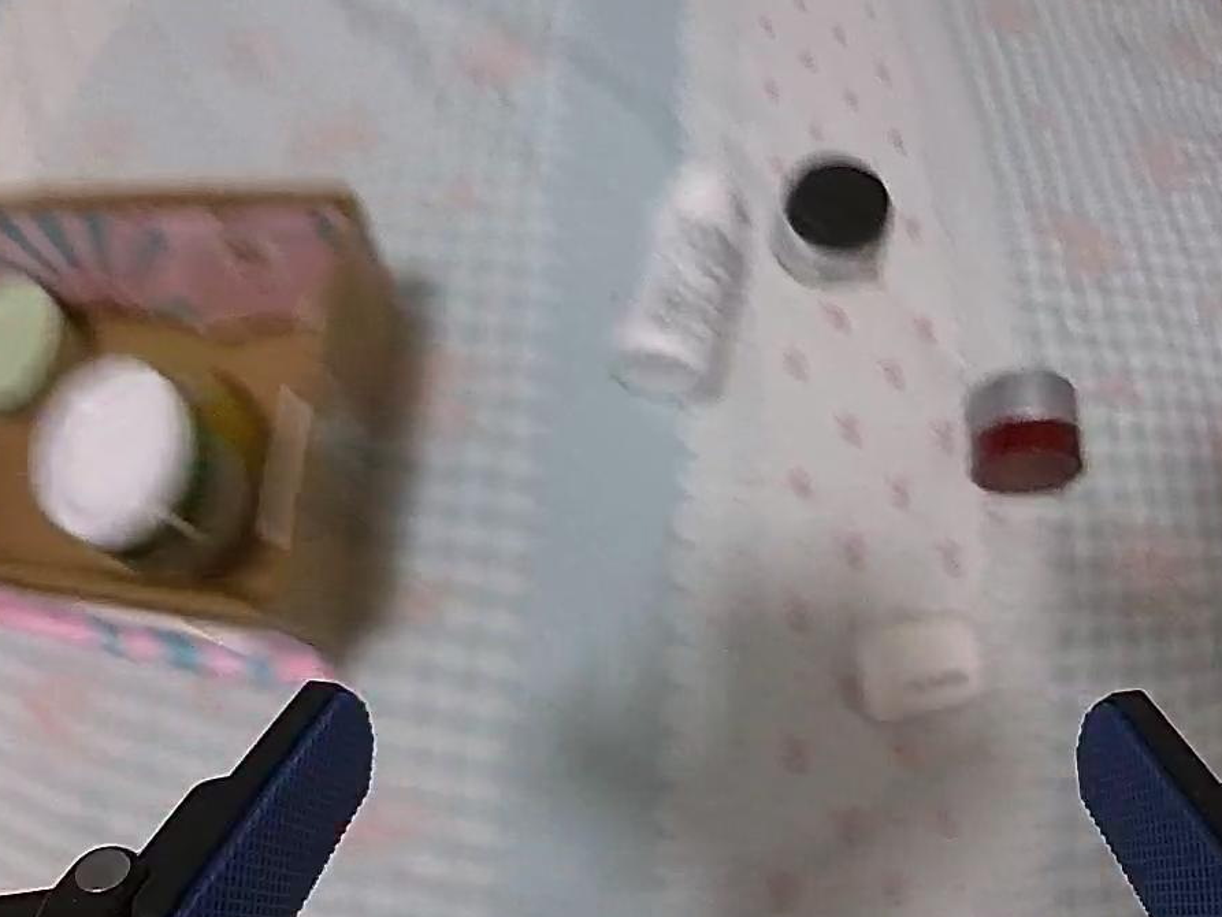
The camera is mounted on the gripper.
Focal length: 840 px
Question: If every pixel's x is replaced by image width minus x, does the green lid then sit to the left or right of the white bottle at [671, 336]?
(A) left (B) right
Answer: B

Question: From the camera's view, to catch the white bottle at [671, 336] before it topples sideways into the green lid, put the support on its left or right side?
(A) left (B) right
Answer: A

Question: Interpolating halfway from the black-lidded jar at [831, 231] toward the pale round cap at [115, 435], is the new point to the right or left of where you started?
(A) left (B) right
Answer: A

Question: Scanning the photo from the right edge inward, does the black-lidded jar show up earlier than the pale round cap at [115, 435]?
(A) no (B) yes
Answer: B

